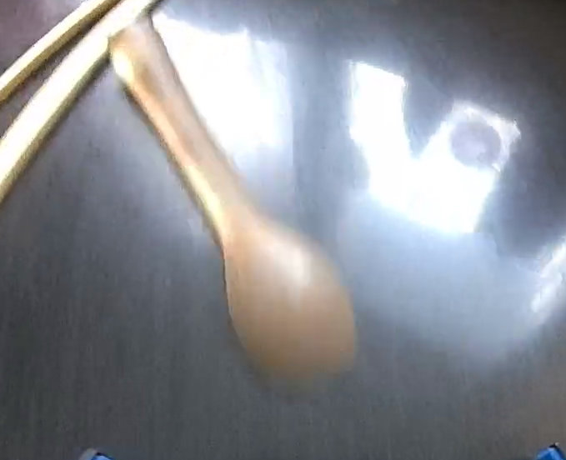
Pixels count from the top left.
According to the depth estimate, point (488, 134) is 18 cm from the camera.
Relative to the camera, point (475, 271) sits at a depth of 15 cm.
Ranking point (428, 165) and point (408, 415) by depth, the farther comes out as point (428, 165).
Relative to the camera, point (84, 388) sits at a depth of 14 cm.
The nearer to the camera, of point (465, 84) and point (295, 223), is point (295, 223).
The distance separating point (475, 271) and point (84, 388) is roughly 12 cm.
